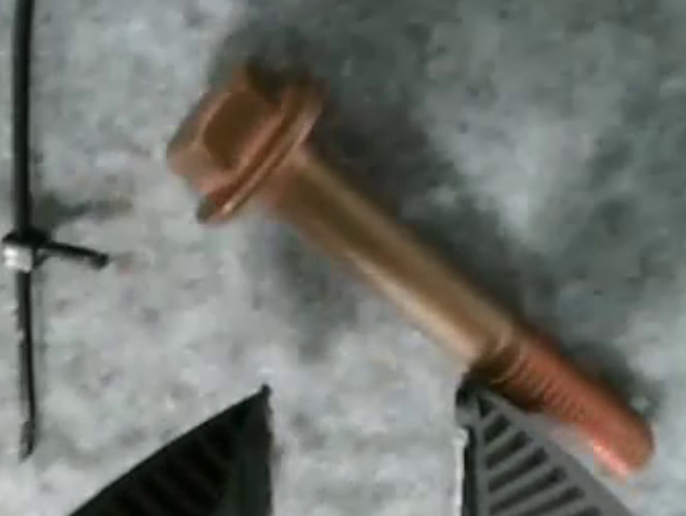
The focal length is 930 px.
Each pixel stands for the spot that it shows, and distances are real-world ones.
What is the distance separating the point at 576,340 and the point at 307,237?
0.037 m

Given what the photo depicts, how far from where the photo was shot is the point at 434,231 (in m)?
0.115

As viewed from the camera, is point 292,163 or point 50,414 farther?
point 50,414

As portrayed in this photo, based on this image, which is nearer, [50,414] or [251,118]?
[251,118]

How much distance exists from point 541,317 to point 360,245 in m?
0.025

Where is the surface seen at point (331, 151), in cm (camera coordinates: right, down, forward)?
(-0.1, -1.3, 11.2)

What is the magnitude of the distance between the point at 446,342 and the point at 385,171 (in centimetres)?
2.3

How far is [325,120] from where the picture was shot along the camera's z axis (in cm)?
11.1

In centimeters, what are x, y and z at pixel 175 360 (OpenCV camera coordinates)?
(-2.3, 1.4, 12.7)

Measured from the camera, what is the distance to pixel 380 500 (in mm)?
133

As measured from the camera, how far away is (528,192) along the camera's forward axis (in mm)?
112

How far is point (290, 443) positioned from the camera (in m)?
0.131

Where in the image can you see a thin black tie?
(27, 208)

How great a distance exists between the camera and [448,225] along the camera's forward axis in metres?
0.115

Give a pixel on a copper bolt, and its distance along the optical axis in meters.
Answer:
[401,270], 0.114 meters

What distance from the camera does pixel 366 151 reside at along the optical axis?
0.112 metres

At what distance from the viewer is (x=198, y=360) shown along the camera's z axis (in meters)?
0.127
